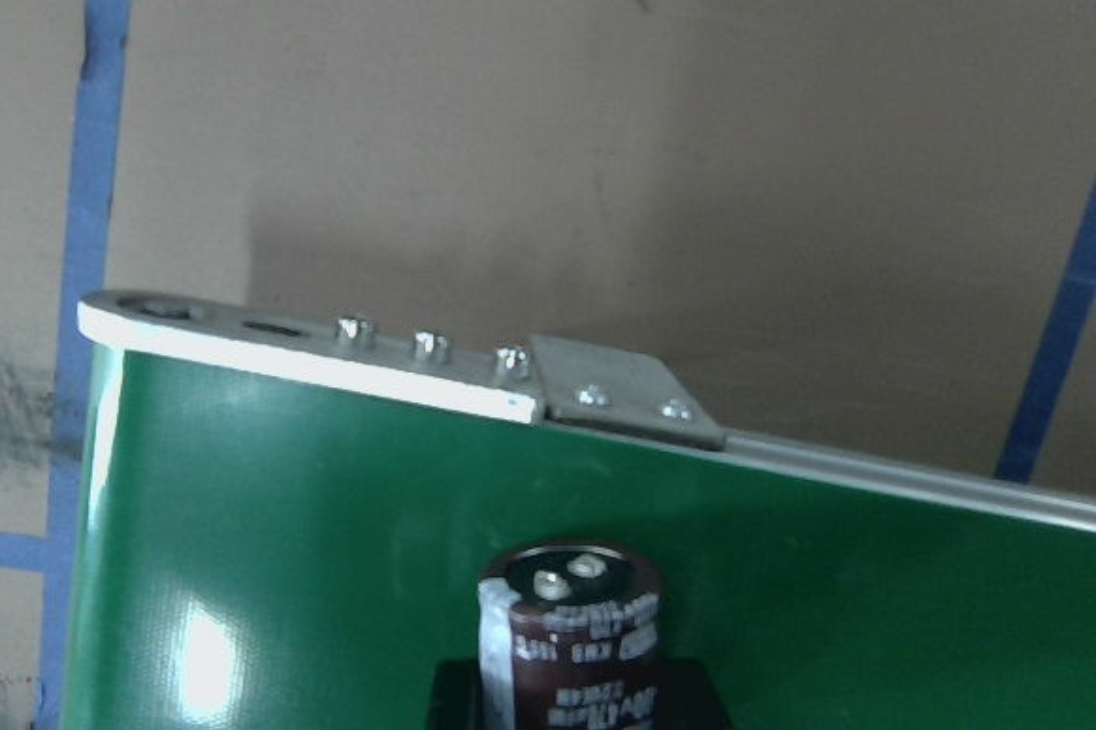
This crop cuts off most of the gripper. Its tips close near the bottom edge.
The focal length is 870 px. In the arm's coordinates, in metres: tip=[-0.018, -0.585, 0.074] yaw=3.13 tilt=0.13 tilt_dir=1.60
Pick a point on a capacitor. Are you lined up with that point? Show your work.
Capacitor: at (565, 642)
Going straight down, the gripper lands at: (566, 714)
Error right in the image ≈ -0.002 m
Error up in the image ≈ 0.027 m
Image right, in the arm's axes = (cos(yaw), sin(yaw)) = (cos(3.13), sin(3.13)) = (-1.000, 0.012)
Image up, in the arm's axes = (-sin(yaw), cos(yaw)) = (-0.012, -1.000)
Move = error right · image right + error up · image up = -0.002 · (-1.000, 0.012) + 0.027 · (-0.012, -1.000) = (0.002, -0.027) m
Target = tip + move = (-0.018, -0.585) + (0.002, -0.027) = (-0.016, -0.612) m
Distance to move = √(0.002² + (-0.027)²) = 0.027 m
Lined up (within 0.02 m)? 0.027 ≥ 0.02, so no
